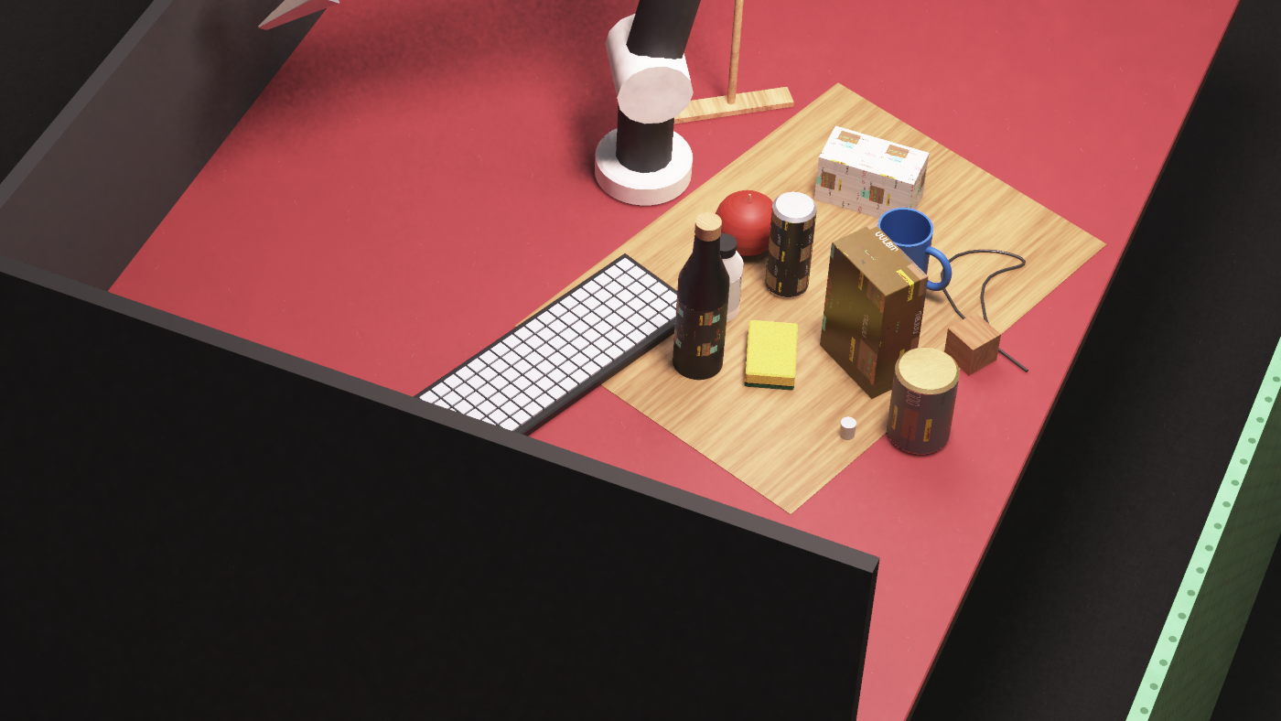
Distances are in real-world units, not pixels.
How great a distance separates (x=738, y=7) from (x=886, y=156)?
0.26 m

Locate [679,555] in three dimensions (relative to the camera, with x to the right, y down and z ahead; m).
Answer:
(0.036, 0.181, 2.998)

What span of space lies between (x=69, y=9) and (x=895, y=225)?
80.19 inches

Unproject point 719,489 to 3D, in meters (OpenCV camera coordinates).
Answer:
(0.091, 0.148, 3.708)

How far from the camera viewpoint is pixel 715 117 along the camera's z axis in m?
4.14

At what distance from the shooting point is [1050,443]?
4861mm

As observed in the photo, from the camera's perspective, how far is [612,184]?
401.6 cm

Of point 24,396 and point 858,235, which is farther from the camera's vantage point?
point 858,235

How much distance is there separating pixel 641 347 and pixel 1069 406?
126.0 cm

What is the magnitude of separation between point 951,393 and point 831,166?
0.43 m

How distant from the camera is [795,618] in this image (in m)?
2.99

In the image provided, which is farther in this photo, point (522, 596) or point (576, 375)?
point (576, 375)

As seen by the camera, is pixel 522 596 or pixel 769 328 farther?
pixel 769 328

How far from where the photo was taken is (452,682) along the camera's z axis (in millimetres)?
3281

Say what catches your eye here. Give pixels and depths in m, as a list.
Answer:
- can [791, 244]: 3.854 m

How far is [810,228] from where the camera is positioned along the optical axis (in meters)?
3.85

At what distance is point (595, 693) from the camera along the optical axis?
3195mm

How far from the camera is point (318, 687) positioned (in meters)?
3.38
